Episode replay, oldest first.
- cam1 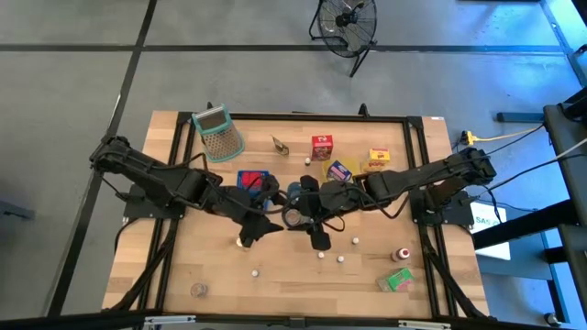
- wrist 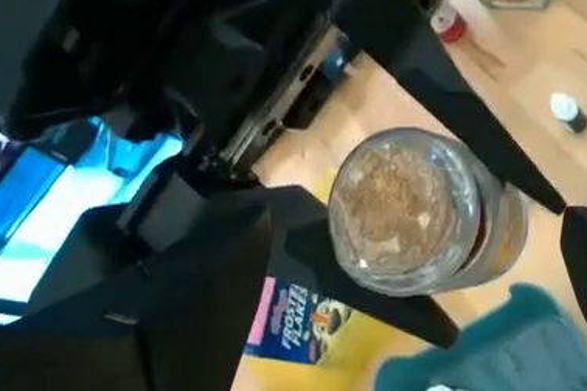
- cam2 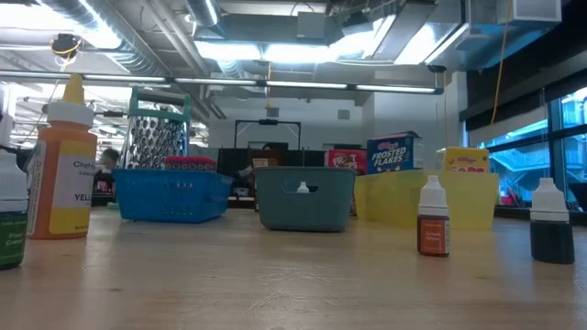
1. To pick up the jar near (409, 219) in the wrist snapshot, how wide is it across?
3.8 cm.
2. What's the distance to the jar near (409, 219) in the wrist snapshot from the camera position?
11.5 cm.
